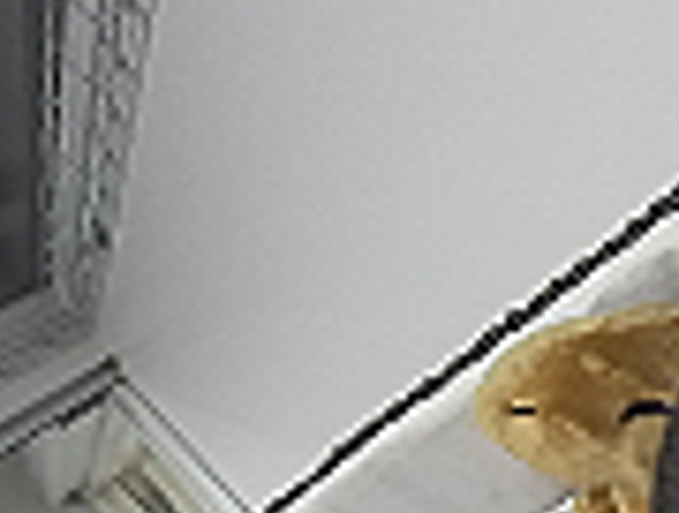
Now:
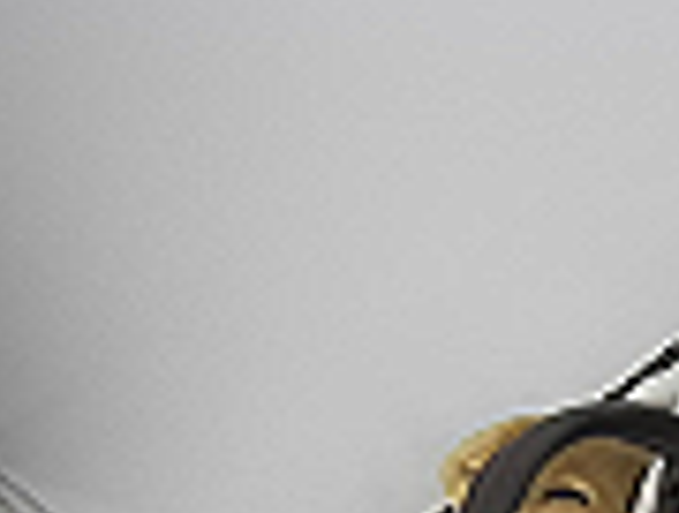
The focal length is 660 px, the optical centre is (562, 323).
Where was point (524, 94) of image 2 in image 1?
out of view
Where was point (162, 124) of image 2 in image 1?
[388, 75]
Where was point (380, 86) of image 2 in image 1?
[638, 61]
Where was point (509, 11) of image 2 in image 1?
out of view
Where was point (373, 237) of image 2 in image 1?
[585, 203]
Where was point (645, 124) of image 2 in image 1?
out of view
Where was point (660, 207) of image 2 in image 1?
out of view
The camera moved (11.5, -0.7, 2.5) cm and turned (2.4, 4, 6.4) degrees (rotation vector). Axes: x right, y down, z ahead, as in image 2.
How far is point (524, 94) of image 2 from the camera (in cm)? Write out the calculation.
Same point in image 1: out of view, so can't triangulate
Estimated depth ~ 37.1 cm
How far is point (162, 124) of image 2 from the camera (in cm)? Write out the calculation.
Same point in image 1: (388, 75)
Lens distortion: small
Without the rotation = (388, 75) rotated by (-2.4, -4, -6.4) degrees = (315, 124)
Disparity in x = 315 - 162 = 153 px
Pixels from centre = 315 - 562 = -247 px
Depth = (focal length * move right - pixels from centre * move ahead) / disparity = (660 * 11.5 - (-247) * 2.5) / 153 = (7590 - (-617.5)) / 153 = 8207.5 / 153 = 53.6 cm
